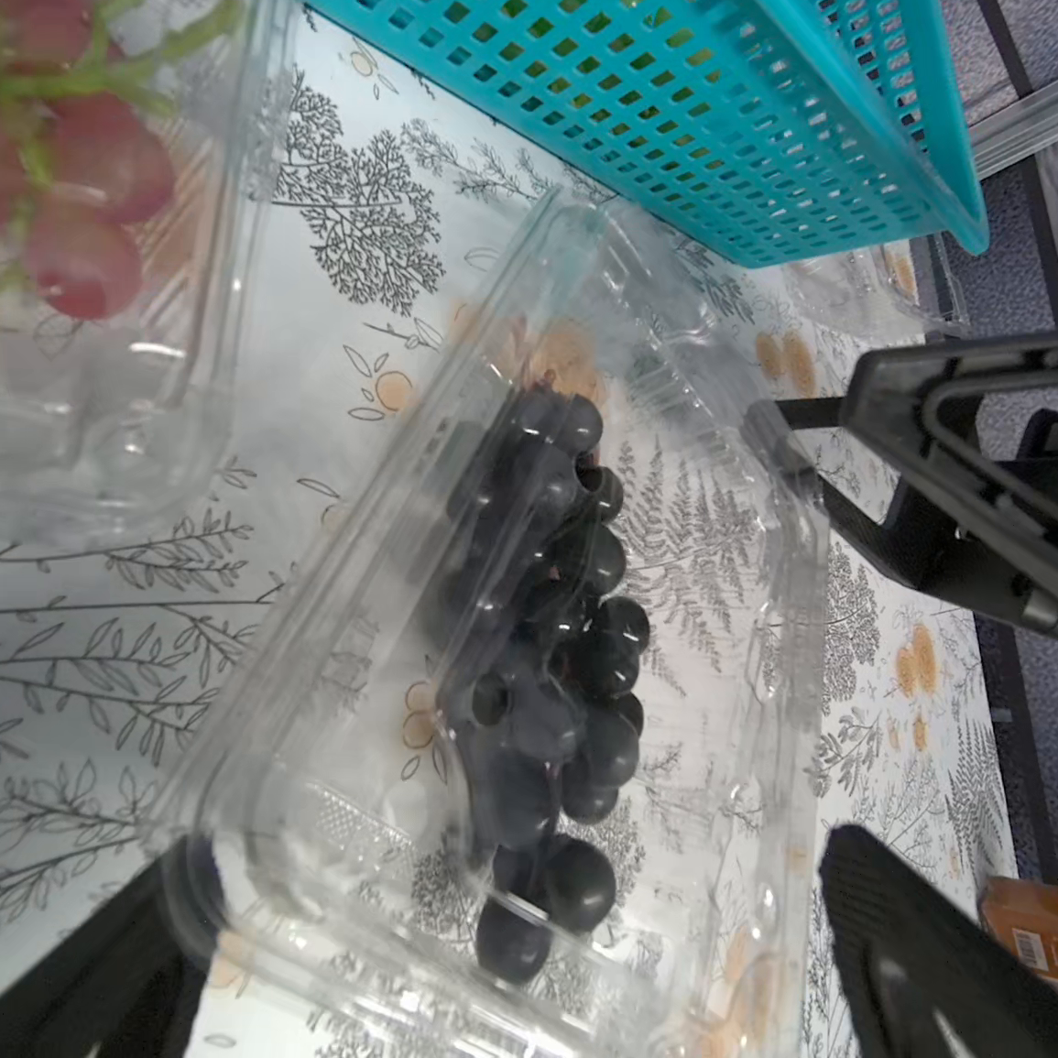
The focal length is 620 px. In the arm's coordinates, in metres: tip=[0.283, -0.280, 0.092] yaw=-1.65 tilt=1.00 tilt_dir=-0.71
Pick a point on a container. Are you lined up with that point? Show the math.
Container: pixel (343, 792)
Spot straight below the gripper: (307, 799)
Error right in the image ~ 0.009 m
Error up in the image ~ 0.001 m
Image right, in the arm's axes = (cos(yaw), sin(yaw)) = (cos(-1.65), sin(-1.65)) = (-0.079, -0.997)
Image up, in the arm's axes = (-sin(yaw), cos(yaw)) = (0.997, -0.079)
Move = error right * image right + error up * image up = 0.009 * (-0.079, -0.997) + 0.001 * (0.997, -0.079) = (0.000, -0.009) m
Target = tip + move = (0.283, -0.280) + (0.000, -0.009) = (0.283, -0.289) m
Distance to move = sqrt(0.000**2 + (-0.009)**2) = 0.009 m
Lined up (within 0.02 m)? 0.009 < 0.02, so yes
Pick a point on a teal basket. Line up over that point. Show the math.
Teal basket: pixel (747, 90)
Spot straight below the gripper: (307, 799)
Error right in the image ~ 0.095 m
Error up in the image ~ 0.202 m
Image right, in the arm's axes = (cos(yaw), sin(yaw)) = (cos(-1.65), sin(-1.65)) = (-0.079, -0.997)
Image up, in the arm's axes = (-sin(yaw), cos(yaw)) = (0.997, -0.079)
Move = error right * image right + error up * image up = 0.095 * (-0.079, -0.997) + 0.202 * (0.997, -0.079) = (0.194, -0.111) m
Target = tip + move = (0.283, -0.280) + (0.194, -0.111) = (0.477, -0.391) m
Distance to move = sqrt(0.194**2 + (-0.111)**2) = 0.224 m
Lined up before the move (within 0.02 m)? 0.224 >= 0.02, so no
